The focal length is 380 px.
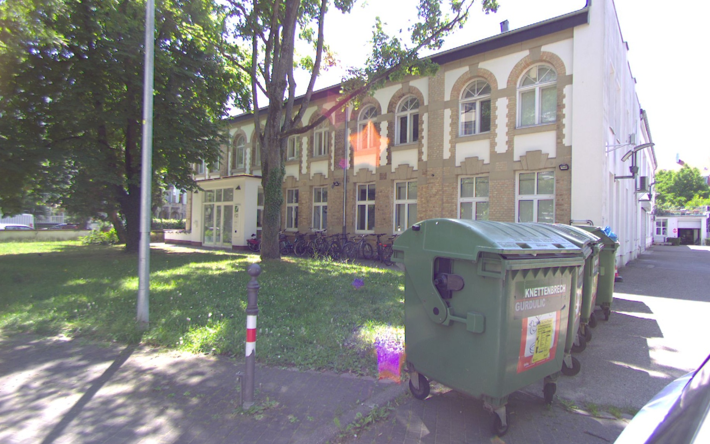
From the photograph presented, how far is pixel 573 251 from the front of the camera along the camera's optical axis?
3.12 m

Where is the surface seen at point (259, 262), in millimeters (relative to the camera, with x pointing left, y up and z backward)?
(2807, -1143, -11103)

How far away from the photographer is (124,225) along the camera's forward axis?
15.0m

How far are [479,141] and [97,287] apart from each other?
12.1 m

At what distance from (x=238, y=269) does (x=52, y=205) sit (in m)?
7.30

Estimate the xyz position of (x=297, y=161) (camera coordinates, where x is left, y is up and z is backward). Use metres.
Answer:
(3.03, 3.07, -19.91)

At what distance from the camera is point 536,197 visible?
12746 mm

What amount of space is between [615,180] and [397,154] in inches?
306

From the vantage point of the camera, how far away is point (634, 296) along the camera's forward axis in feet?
26.3

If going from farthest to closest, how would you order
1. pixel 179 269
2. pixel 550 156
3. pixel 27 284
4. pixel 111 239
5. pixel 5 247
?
pixel 111 239 > pixel 5 247 > pixel 550 156 > pixel 179 269 > pixel 27 284

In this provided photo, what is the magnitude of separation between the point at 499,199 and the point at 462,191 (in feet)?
5.59

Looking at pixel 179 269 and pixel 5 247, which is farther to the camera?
pixel 5 247

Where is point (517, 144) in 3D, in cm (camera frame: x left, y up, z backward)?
(-549, 250, -1297)

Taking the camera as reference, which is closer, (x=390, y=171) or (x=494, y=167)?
(x=494, y=167)

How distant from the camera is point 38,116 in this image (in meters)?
12.8

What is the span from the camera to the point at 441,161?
14.6 metres

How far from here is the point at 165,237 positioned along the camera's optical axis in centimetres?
2558

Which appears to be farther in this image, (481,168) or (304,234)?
(304,234)

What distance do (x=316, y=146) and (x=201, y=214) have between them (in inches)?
323

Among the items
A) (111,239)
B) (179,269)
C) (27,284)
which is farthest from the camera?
(111,239)

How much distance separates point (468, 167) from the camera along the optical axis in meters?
13.9

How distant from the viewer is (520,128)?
509 inches

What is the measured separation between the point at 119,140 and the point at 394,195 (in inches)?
536
